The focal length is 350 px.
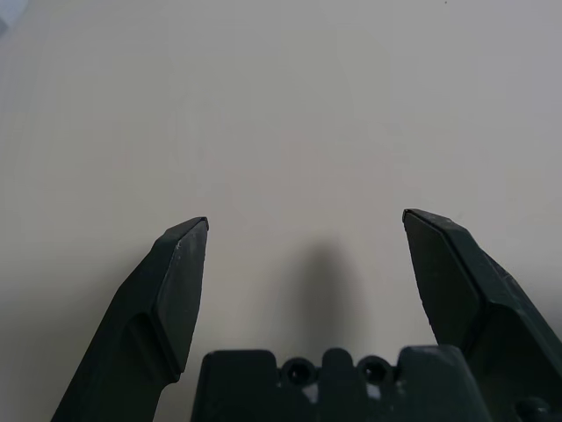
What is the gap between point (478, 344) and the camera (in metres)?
0.08

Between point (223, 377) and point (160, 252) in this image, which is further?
point (160, 252)

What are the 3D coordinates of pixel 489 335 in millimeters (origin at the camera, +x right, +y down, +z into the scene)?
(46, 28, 77)

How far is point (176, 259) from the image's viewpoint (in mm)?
94

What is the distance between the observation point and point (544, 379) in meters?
0.06

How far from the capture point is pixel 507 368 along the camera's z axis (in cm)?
7.3

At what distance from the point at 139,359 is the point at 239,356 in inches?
1.17

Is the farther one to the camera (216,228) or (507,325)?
(216,228)

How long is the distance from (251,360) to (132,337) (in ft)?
0.10

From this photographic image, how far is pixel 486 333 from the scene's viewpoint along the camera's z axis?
78 mm

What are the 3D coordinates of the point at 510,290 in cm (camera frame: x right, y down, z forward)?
(5.1, 1.8, 7.7)

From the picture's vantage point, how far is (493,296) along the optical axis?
75 millimetres

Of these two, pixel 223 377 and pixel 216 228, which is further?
pixel 216 228

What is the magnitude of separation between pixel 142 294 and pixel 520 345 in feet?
0.27

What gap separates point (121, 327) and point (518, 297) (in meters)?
0.09

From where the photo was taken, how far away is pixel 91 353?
0.227 ft

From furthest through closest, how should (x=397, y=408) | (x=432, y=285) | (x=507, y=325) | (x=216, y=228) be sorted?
1. (x=216, y=228)
2. (x=432, y=285)
3. (x=507, y=325)
4. (x=397, y=408)

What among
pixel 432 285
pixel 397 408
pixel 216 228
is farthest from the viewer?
pixel 216 228

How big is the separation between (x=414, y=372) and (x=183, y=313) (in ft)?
0.20

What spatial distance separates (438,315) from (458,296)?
0.01m

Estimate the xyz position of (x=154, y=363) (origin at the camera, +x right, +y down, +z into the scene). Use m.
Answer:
(-0.031, 0.036, 0.083)

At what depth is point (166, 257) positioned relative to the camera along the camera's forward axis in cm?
9.3

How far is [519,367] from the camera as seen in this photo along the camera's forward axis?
70mm
